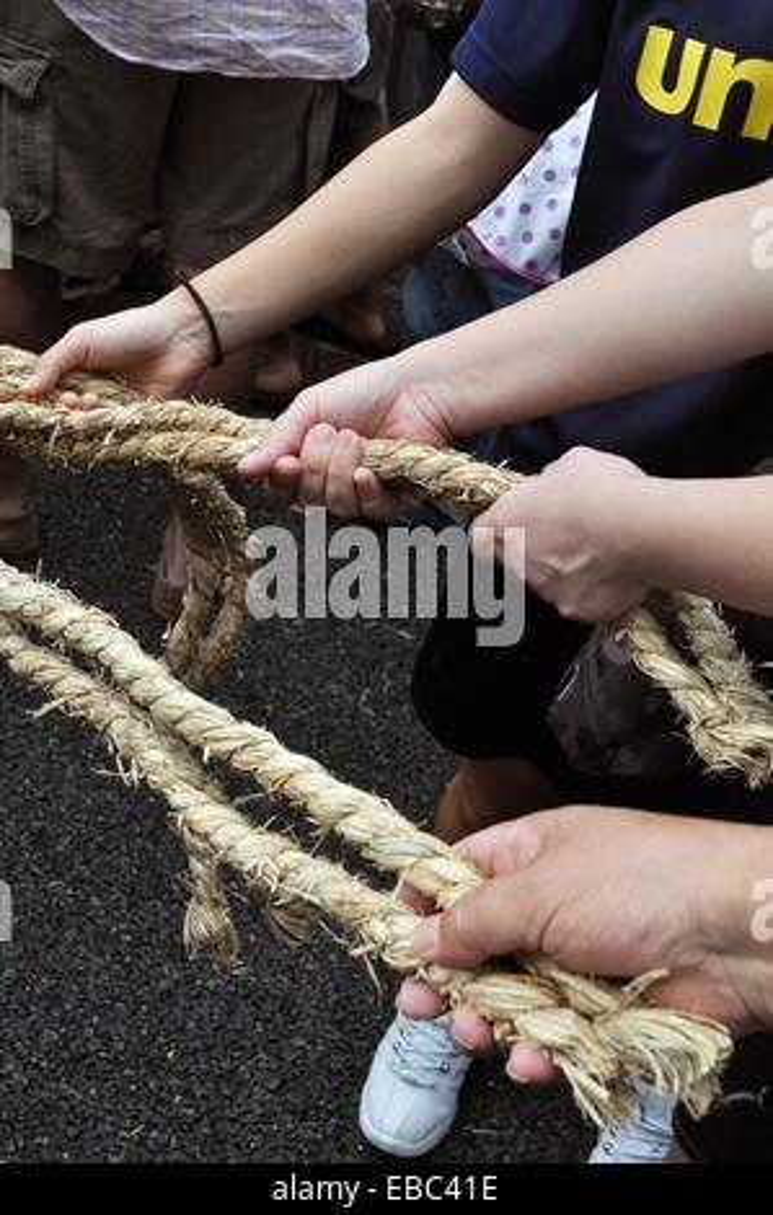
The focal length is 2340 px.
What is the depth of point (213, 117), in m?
2.572
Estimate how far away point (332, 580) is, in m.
2.895
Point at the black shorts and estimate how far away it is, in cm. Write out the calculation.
Position in the image: (495, 686)
Opposite edges: (427, 727), (588, 629)
Apparent size = sqrt((588 - 427)^2 + (727 - 629)^2) = 188 px
True size: about 16.3 cm
Distance from the camera = focal length * true size / apparent size = 2340 * 16.3 / 188 = 202.9 cm
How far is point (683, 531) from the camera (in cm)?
154.9
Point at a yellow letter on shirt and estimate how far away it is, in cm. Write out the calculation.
Position in the image: (660, 68)
Opposite edges: (668, 29), (668, 112)
Apparent size = 112 - 29 = 83 px
True size: about 6.2 cm
Distance from the camera = focal length * true size / apparent size = 2340 * 6.2 / 83 = 174.8 cm
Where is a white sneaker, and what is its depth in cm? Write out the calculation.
Position in the image: (412, 1087)
Opposite edges: (391, 1154), (440, 1017)
Apparent size = sqrt((440 - 391)^2 + (1154 - 1017)^2) = 145 px
True size: about 13.5 cm
Distance from the camera = focal length * true size / apparent size = 2340 * 13.5 / 145 = 217.9 cm
